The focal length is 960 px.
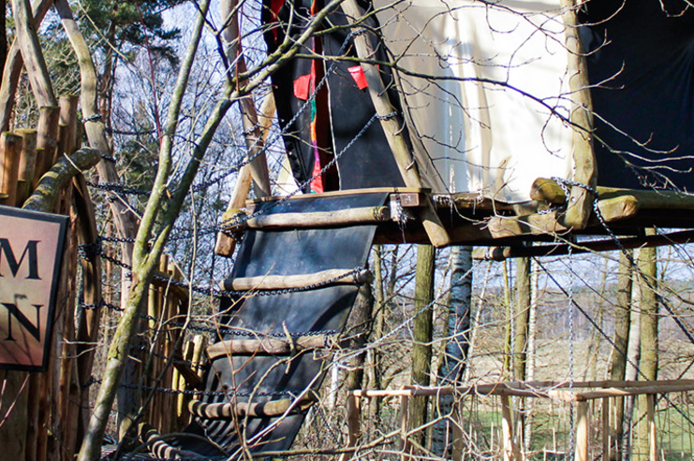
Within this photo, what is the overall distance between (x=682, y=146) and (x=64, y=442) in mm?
4221

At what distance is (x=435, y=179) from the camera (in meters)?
5.61

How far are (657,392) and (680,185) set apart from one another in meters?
1.33

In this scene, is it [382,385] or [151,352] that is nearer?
[151,352]

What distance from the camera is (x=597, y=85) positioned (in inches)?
192

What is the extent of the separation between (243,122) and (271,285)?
4.58ft

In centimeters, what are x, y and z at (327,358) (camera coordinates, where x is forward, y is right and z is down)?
(452, -9, 59)

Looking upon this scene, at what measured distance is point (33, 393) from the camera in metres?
3.84

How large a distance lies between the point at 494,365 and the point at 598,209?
6.32 meters

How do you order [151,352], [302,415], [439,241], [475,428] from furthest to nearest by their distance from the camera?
[475,428] → [439,241] → [302,415] → [151,352]

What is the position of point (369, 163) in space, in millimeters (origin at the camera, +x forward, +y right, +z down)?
(5828, 138, -414)

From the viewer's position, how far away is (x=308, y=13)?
578cm

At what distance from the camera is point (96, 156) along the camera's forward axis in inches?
139

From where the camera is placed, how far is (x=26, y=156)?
303 centimetres

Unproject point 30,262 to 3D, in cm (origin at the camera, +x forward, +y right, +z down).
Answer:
(259, -84, 8)

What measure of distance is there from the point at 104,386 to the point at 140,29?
56.4 inches

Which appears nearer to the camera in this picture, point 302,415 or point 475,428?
point 302,415

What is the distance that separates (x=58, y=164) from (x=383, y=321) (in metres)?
3.82

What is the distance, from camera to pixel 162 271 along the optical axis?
19.3ft

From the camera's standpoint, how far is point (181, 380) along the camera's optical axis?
6.71 m

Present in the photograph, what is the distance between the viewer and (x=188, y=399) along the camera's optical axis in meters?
6.68

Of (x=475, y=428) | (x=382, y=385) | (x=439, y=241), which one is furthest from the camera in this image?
(x=382, y=385)

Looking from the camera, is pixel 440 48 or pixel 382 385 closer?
pixel 440 48
